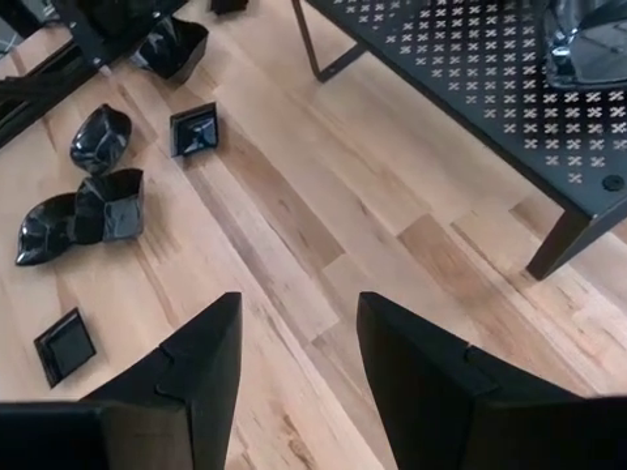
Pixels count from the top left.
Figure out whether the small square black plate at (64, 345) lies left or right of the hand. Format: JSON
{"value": "left"}
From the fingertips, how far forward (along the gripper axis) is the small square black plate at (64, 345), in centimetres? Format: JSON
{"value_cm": 29.0}
